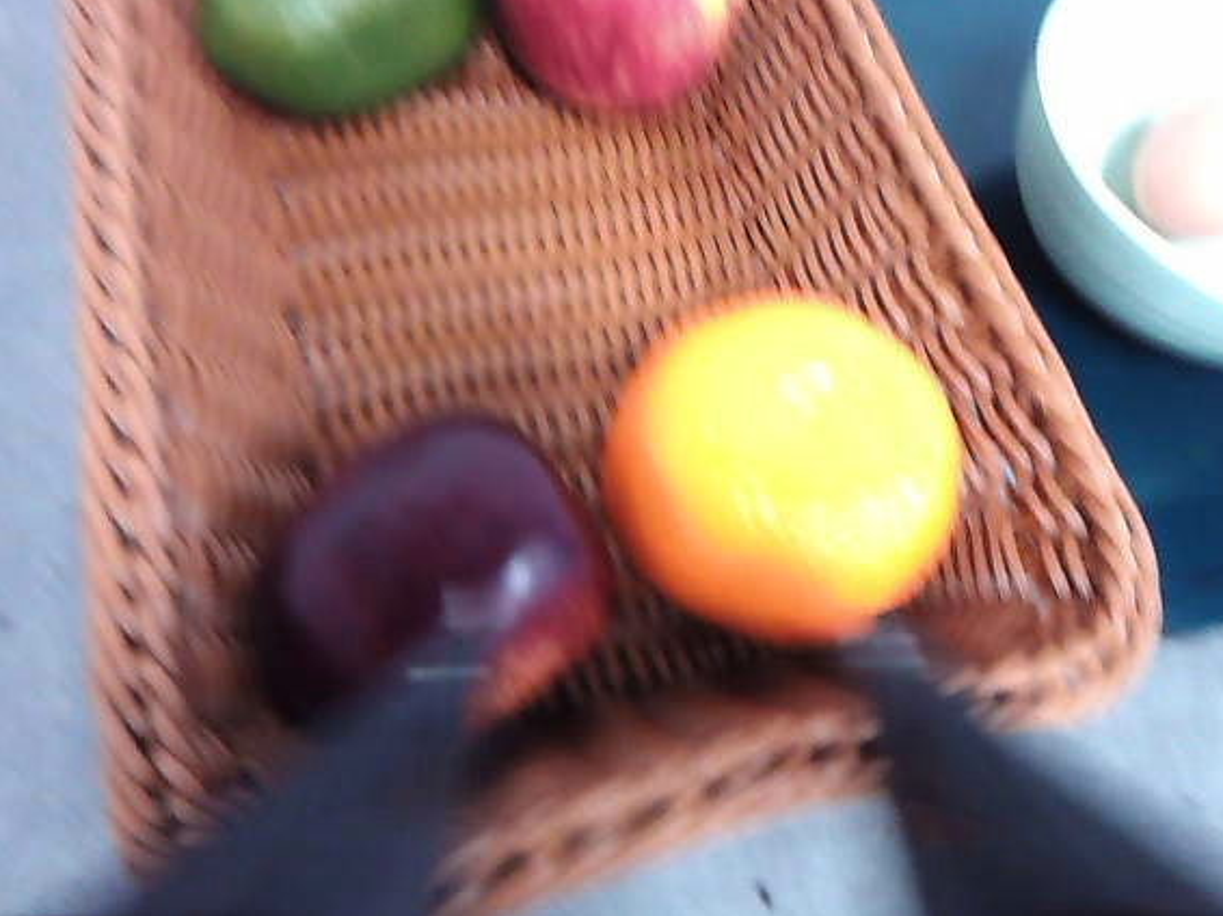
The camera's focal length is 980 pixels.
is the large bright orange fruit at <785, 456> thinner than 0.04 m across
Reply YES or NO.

NO

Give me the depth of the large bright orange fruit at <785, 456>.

approx. 0.191 m

